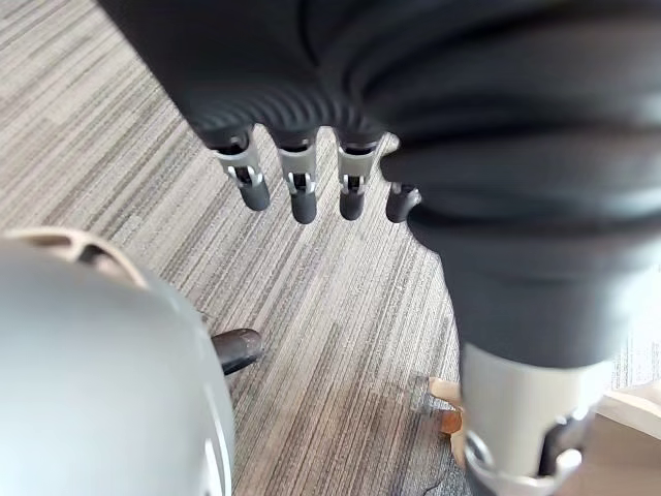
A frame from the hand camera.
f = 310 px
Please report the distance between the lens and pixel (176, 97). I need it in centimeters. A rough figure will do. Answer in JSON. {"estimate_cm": 8}
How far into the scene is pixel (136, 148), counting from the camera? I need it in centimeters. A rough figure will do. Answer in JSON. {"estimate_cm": 60}
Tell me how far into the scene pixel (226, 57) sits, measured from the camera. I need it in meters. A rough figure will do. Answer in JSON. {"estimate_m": 0.06}
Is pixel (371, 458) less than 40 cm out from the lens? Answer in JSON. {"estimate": false}
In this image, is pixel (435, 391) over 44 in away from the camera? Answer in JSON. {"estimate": false}
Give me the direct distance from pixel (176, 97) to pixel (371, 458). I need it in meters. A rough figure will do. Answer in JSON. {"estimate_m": 0.61}
